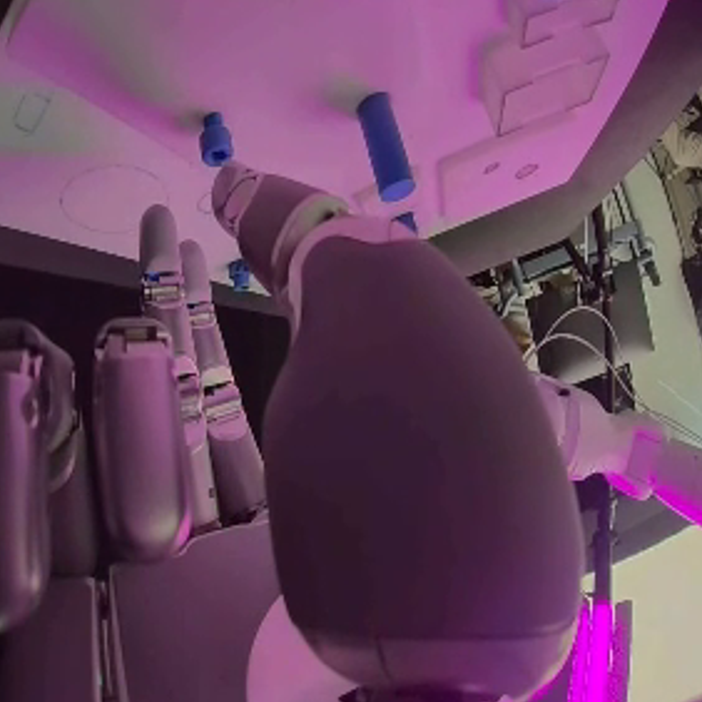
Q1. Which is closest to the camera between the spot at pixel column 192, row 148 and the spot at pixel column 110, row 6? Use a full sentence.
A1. Looking at the spot at pixel column 192, row 148 and the spot at pixel column 110, row 6, the camera sits closer to the spot at pixel column 110, row 6.

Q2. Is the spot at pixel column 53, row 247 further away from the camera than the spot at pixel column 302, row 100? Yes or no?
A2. yes

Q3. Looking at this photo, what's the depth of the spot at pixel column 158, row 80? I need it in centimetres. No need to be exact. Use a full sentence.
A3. The camera's distance to the spot at pixel column 158, row 80 comes out to 10 centimetres.

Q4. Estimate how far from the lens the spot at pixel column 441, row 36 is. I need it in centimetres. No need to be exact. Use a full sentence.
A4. The spot at pixel column 441, row 36 has a depth from the camera of 12 centimetres.

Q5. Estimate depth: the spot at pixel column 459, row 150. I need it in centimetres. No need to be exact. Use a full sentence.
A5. In camera coordinates, the spot at pixel column 459, row 150 has a depth of 22 centimetres.

